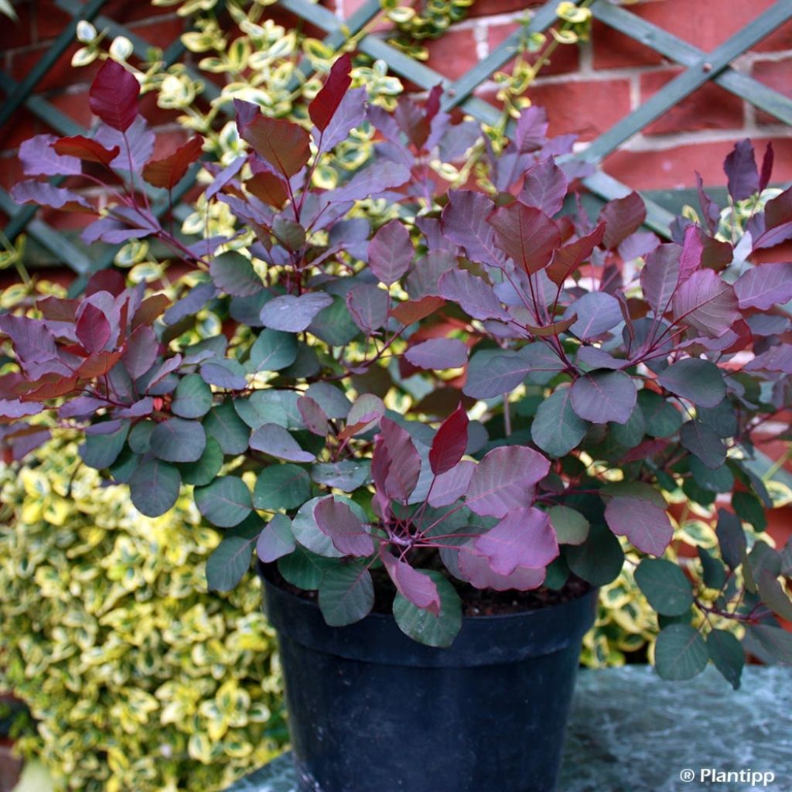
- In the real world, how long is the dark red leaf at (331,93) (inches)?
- about 2.1 inches
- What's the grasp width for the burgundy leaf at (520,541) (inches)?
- about 1.8 inches
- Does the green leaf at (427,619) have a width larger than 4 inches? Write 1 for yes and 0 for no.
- 0
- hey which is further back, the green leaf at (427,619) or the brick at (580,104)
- the brick
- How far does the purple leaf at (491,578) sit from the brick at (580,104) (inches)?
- about 33.4 inches
